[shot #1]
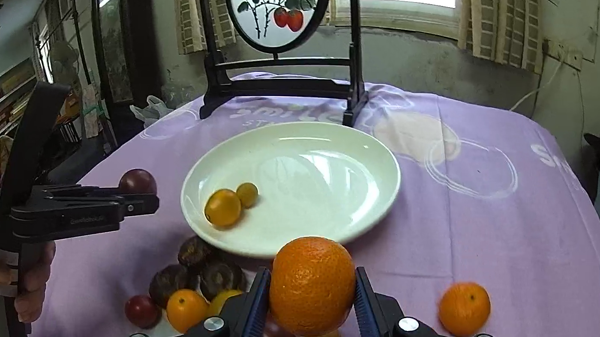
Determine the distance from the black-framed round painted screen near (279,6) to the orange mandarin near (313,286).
Approximately 51.0 centimetres.
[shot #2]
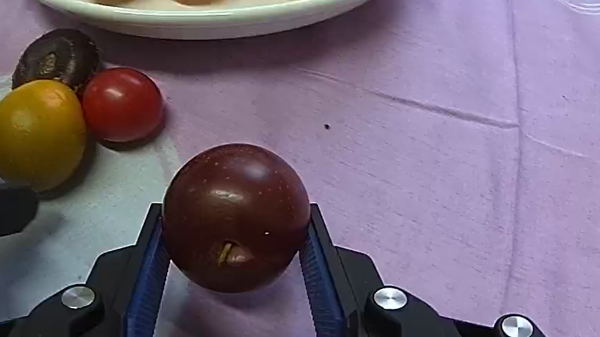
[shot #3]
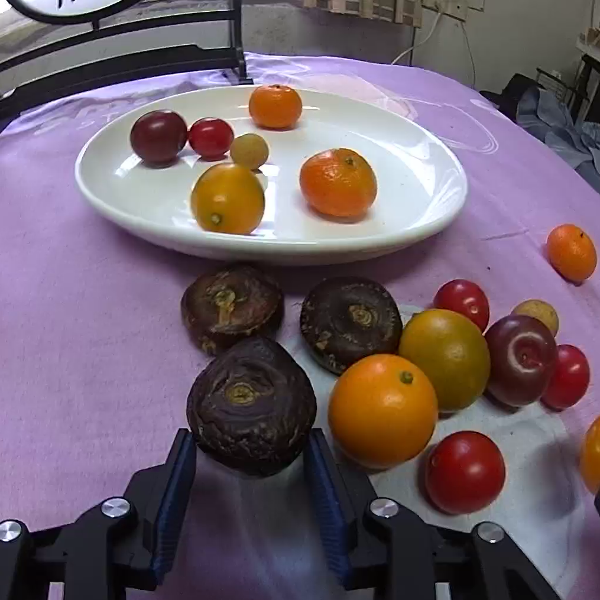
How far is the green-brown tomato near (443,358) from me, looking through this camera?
Somewhere near 11.4 centimetres.
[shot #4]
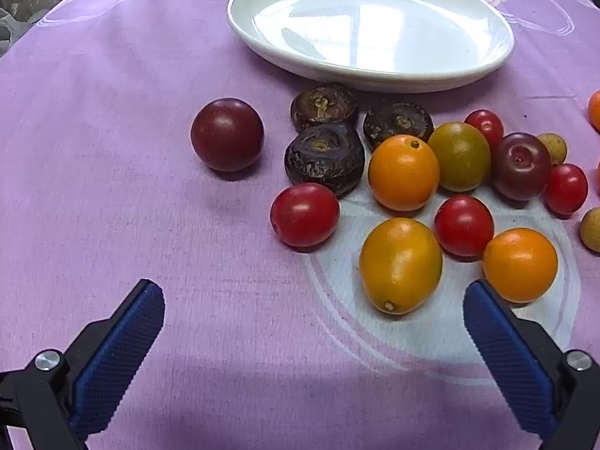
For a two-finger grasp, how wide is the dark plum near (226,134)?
Roughly 4.1 centimetres.
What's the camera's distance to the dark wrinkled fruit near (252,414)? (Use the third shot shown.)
Depth: 11.1 centimetres.
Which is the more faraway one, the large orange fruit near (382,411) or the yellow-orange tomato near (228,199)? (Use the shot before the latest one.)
It would be the yellow-orange tomato.
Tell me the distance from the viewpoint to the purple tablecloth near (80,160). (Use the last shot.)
21.3 centimetres or so.
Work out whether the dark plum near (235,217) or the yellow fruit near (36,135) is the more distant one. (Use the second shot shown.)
The yellow fruit is deeper.
